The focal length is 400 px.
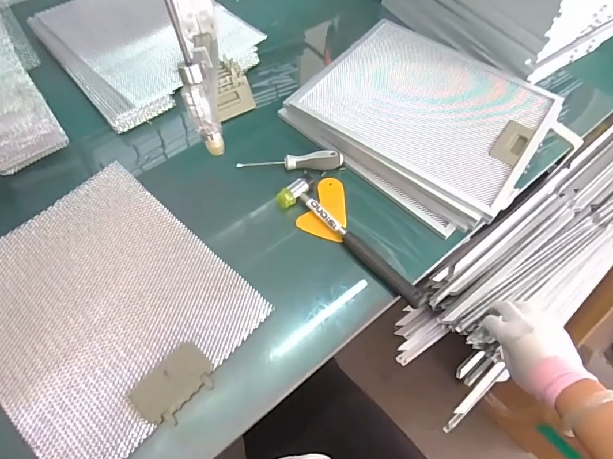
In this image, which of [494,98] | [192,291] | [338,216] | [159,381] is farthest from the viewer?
[494,98]

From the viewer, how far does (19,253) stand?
1.682 feet

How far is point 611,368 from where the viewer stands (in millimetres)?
898

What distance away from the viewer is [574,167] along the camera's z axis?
29.45 inches

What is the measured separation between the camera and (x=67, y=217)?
0.543m

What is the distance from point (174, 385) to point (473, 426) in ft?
3.167

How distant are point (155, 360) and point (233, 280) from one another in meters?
0.128

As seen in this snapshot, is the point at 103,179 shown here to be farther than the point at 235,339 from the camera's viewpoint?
Yes

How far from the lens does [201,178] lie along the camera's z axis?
1148mm

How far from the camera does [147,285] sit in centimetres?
51.3

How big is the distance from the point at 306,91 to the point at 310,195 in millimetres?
166

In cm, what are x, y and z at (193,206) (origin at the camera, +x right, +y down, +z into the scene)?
(-32.8, -6.8, 116.8)

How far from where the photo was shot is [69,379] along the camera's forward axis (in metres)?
0.449

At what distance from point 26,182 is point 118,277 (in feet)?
0.850

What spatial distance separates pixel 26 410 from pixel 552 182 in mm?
846

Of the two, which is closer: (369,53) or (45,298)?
(45,298)

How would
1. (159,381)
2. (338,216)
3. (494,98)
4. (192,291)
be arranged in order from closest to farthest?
(159,381) → (192,291) → (338,216) → (494,98)

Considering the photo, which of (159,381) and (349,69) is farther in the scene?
(349,69)

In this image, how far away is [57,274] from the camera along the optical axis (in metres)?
0.507

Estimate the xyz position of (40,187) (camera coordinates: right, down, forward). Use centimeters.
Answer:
(-42.9, -6.7, 64.7)

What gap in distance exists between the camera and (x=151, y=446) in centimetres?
104.6

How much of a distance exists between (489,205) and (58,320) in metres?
0.561

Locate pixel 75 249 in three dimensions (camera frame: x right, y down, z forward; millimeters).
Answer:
(-304, 27, 527)
